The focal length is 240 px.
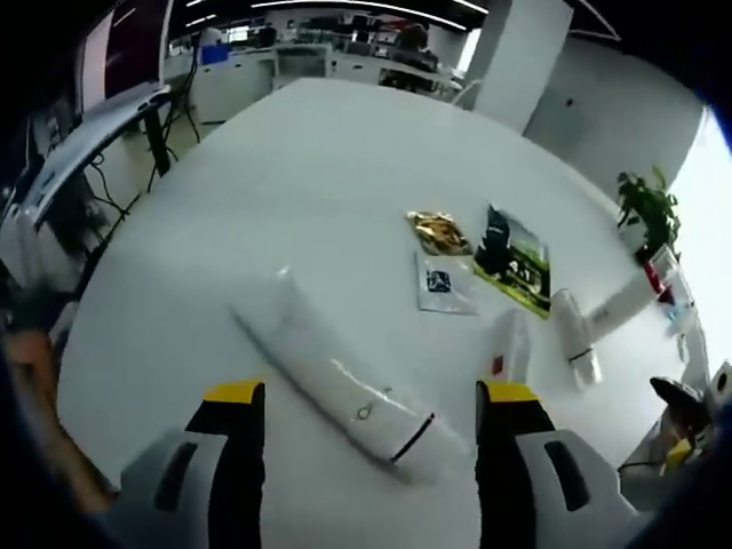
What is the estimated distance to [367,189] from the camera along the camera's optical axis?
290mm

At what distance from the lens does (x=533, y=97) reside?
1.706 meters

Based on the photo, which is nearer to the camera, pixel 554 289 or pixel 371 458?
pixel 371 458

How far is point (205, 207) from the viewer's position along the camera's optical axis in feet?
0.746

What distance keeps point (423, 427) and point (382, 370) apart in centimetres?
5.5

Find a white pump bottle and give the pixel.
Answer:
(627, 300)

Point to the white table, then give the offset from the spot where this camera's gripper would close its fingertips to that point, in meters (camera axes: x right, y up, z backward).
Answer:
(320, 160), offset (-0.070, 0.213, -0.190)

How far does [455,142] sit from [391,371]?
0.518 metres

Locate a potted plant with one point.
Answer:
[649, 212]

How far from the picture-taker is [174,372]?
128mm

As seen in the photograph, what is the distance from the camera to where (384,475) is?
12.2 centimetres

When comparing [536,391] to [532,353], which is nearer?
[536,391]

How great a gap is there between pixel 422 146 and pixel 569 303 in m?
0.366

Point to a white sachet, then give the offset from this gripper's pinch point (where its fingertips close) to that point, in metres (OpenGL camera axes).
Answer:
[444,283], offset (0.072, 0.043, -0.099)

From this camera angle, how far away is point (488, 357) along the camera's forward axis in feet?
0.615

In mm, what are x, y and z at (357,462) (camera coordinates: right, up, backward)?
(-9, -124, -125)

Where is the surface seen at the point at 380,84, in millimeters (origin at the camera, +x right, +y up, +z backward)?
(82, 1762, -1734)

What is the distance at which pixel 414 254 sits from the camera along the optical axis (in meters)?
0.240

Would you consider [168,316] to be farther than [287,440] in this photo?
Yes

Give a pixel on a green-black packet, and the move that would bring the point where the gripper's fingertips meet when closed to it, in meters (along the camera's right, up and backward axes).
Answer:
(512, 261), offset (0.176, 0.067, -0.138)

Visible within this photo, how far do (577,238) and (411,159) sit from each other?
383mm

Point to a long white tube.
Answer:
(343, 383)

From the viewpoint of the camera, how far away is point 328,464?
0.397 feet
